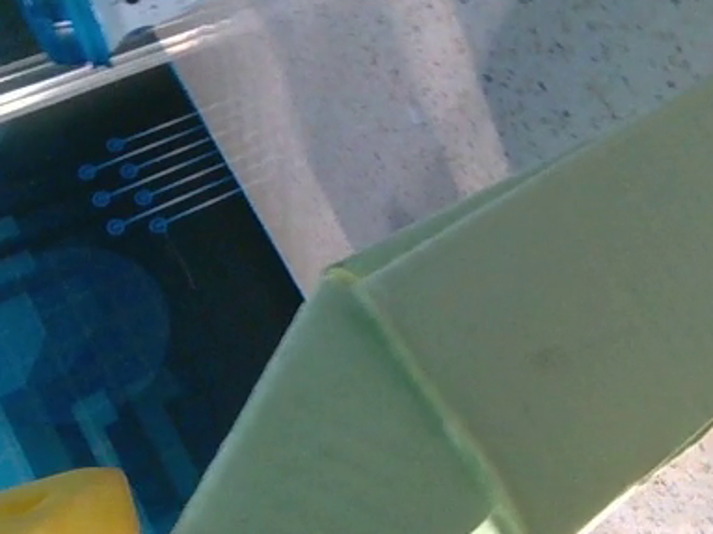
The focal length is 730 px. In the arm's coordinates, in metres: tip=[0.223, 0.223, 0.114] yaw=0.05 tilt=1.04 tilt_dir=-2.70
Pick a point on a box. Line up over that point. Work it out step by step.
Box: at (646, 285)
Going straight down, the gripper lands at: (471, 506)
Gap right in the image: about -0.006 m, after correcting for the viewing angle (in raw pixels, the point is right of the landing spot)
Gap up in the image: about 0.016 m
Image right, in the arm's axes = (cos(yaw), sin(yaw)) = (cos(0.05), sin(0.05)) = (0.999, 0.050)
Image up, in the arm's axes = (-sin(yaw), cos(yaw)) = (-0.050, 0.999)
Move = gap right * image right + gap up * image up = -0.006 * (0.999, 0.050) + 0.016 * (-0.050, 0.999) = (-0.007, 0.016) m
Target = tip + move = (0.223, 0.223) + (-0.007, 0.016) = (0.216, 0.239) m
Length of the move = sqrt((-0.007)^2 + 0.016^2) = 0.017 m
Already lined up (within 0.02 m)? 0.017 < 0.02, so yes
